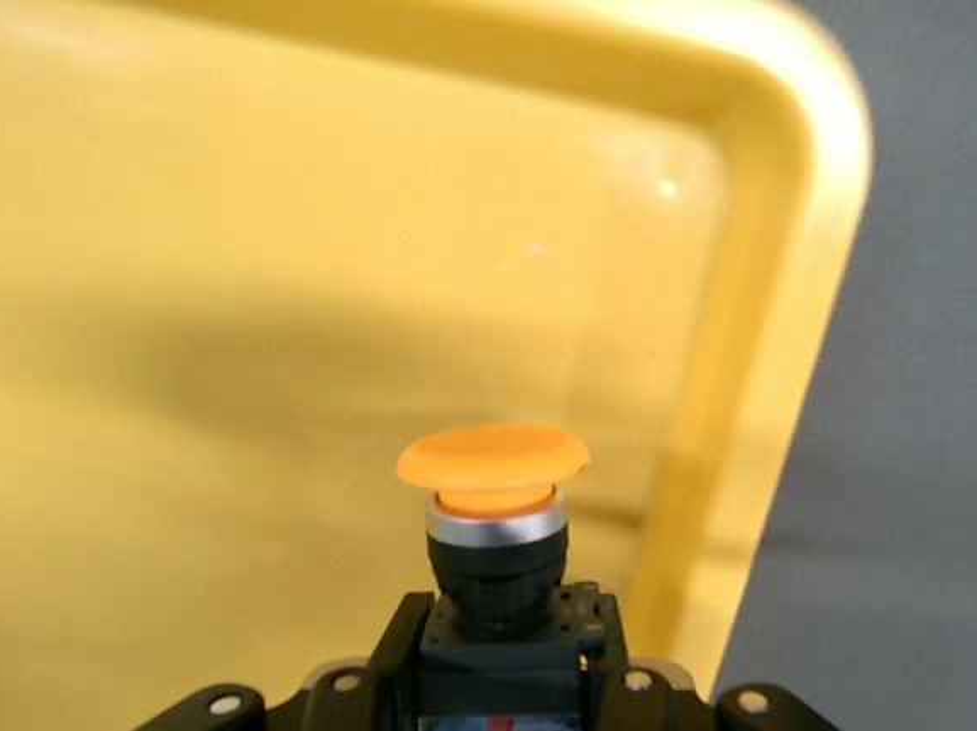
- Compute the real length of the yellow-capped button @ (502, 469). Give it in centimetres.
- about 3.6 centimetres
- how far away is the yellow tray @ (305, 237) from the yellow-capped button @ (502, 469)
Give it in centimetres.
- about 9.7 centimetres
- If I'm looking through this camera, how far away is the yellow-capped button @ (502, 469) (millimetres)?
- about 126 millimetres
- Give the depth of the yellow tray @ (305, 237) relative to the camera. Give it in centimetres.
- about 17.8 centimetres
